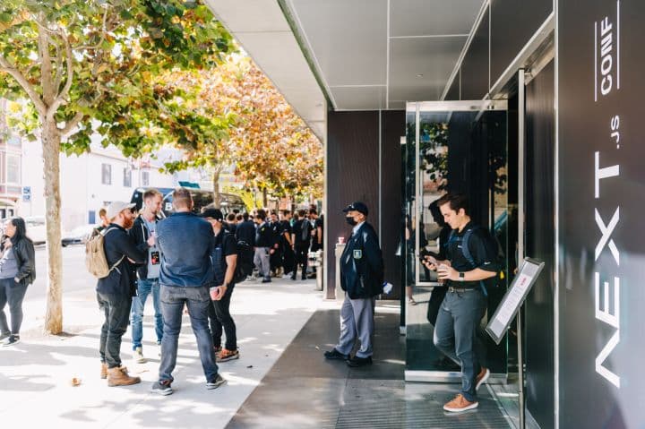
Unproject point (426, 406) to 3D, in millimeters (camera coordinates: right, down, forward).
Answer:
(1001, 1840, 5461)

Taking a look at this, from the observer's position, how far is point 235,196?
4212cm

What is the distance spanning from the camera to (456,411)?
524 centimetres

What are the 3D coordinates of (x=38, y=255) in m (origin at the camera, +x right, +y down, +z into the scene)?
(-13.42, 1.94, 26.86)

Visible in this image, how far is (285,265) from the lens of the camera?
16547 millimetres

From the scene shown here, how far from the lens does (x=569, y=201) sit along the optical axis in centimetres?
331

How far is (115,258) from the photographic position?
5.88 m

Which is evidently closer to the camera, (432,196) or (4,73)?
(432,196)

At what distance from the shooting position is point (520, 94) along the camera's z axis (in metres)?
4.62

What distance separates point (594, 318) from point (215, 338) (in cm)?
515

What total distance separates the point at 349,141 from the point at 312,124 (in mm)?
3747

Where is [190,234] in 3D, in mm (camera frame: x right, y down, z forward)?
(-1302, 194, 5609)

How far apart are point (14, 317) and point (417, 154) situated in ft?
20.0

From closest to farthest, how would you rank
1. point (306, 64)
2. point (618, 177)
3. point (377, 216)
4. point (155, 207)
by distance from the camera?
point (618, 177) → point (155, 207) → point (306, 64) → point (377, 216)

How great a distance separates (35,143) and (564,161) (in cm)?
4570

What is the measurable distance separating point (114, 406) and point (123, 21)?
6130 mm

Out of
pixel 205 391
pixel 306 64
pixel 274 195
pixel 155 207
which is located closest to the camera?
pixel 205 391

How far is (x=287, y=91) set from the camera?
1123cm

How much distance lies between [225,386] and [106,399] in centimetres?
117

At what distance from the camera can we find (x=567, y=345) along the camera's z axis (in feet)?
10.9

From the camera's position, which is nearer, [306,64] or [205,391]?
[205,391]

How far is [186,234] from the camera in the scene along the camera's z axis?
5602 millimetres
